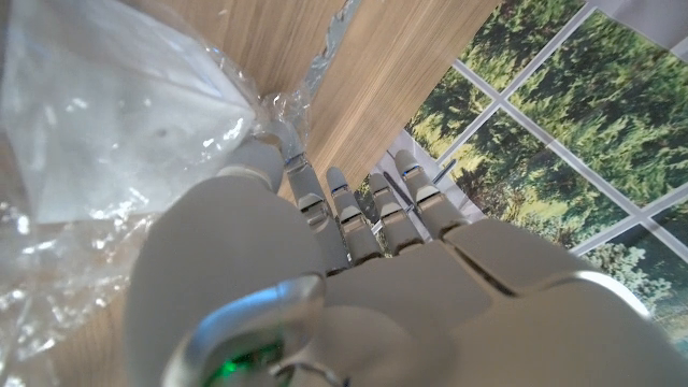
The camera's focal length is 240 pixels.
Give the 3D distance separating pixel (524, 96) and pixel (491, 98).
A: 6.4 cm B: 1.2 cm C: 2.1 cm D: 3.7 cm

D

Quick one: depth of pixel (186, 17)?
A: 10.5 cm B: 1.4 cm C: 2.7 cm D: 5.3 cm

A

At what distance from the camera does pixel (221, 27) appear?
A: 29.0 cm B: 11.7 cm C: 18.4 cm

B

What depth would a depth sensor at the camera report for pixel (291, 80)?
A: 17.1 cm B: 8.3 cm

A

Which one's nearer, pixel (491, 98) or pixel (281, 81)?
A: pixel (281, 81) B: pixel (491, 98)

A

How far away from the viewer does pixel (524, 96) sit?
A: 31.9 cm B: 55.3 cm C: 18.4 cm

A

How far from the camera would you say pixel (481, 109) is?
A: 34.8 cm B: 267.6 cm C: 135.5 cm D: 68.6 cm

A

